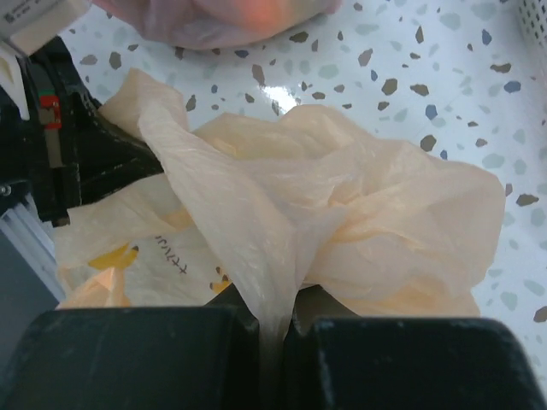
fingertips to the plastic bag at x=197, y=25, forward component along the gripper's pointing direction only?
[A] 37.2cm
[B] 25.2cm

B

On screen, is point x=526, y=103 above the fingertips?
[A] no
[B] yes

B

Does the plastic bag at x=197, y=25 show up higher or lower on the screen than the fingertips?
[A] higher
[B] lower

A

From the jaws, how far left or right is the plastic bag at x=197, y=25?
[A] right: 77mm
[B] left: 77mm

B

